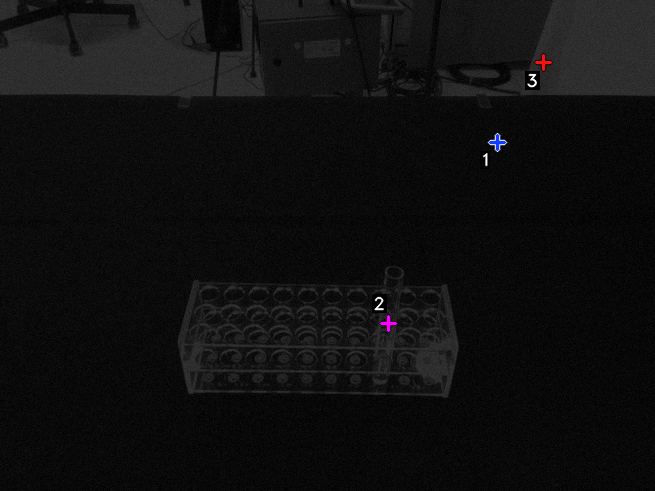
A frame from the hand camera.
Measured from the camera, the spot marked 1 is 97.4 cm away.
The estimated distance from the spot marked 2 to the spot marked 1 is 50.9 cm.
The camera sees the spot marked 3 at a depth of 190.5 cm.
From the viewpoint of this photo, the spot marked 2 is 57.2 cm away.
